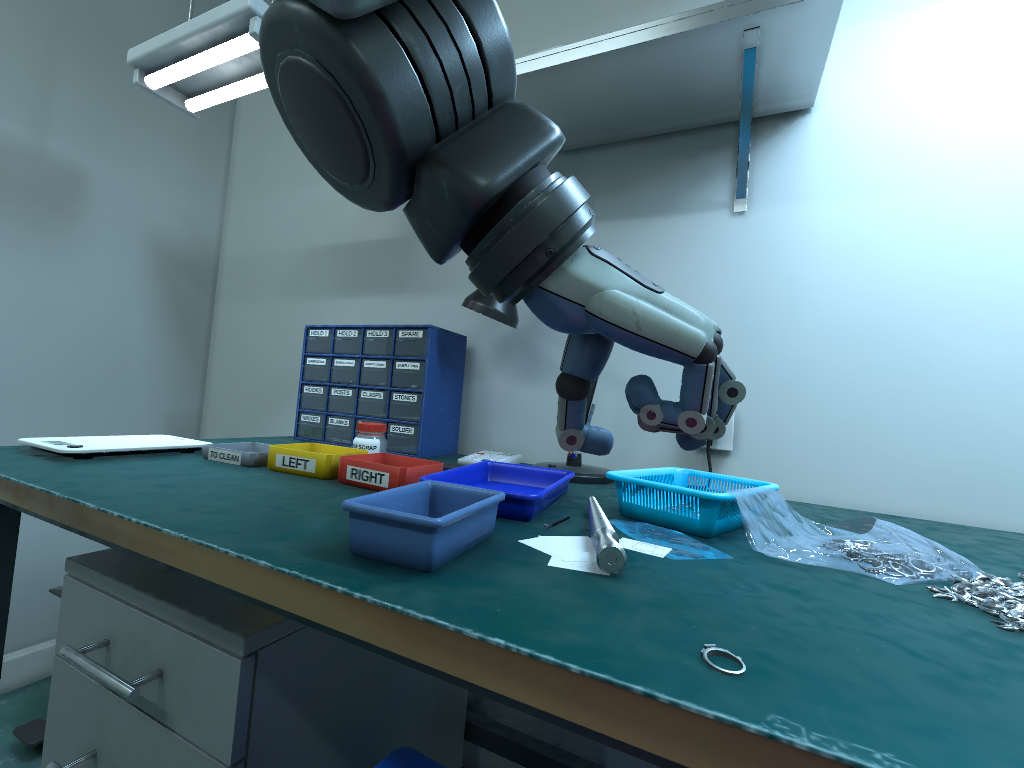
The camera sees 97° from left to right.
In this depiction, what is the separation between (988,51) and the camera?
791 mm

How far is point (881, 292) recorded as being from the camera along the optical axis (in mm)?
830

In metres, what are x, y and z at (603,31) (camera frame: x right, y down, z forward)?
(0.222, -0.855, 1.099)

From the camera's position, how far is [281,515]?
1.573ft

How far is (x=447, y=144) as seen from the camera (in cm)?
17.7

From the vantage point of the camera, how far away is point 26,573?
4.123ft

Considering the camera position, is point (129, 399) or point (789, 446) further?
point (129, 399)

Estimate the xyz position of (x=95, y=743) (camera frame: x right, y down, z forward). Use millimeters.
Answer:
(-569, 491, 619)

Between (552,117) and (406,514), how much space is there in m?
0.951

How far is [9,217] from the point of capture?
1.190 metres

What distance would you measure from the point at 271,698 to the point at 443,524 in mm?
411

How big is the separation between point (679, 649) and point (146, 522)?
1.530 ft

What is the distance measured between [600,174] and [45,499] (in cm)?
111.9

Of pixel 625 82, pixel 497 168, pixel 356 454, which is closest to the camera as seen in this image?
pixel 497 168

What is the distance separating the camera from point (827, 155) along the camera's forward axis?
2.893 feet

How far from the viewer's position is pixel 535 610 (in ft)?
1.001

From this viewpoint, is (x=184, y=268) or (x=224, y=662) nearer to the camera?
(x=224, y=662)

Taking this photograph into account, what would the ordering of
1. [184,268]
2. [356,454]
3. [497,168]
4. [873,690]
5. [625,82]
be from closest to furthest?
[497,168], [873,690], [356,454], [625,82], [184,268]

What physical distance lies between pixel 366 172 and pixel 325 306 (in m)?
1.365

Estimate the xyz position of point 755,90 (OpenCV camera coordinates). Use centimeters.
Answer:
(46.3, -55.8, 86.2)

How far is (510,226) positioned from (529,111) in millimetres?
54

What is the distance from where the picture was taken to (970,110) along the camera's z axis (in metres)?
0.795

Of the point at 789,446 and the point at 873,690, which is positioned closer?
the point at 873,690
